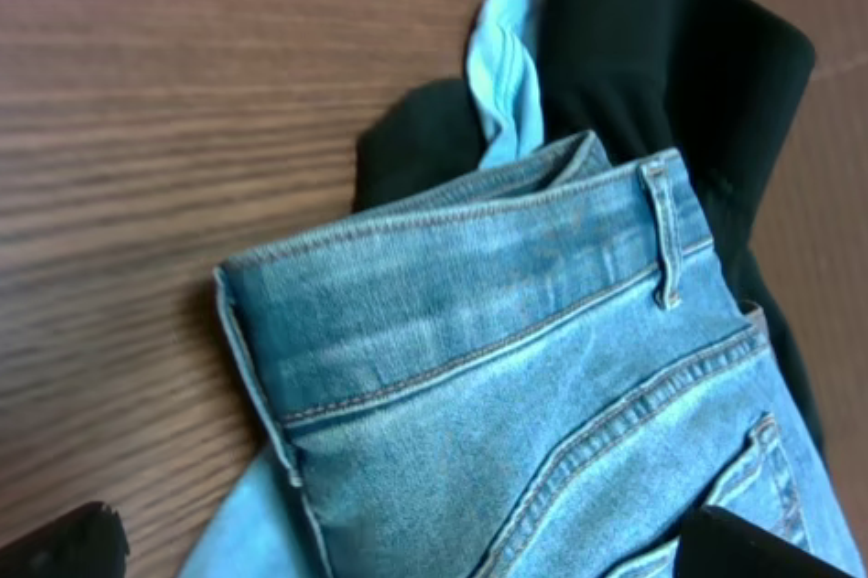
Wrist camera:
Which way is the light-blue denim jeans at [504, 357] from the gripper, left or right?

Right.

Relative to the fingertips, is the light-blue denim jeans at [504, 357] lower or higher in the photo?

Higher.

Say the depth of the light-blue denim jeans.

Approximately 15.2 centimetres.

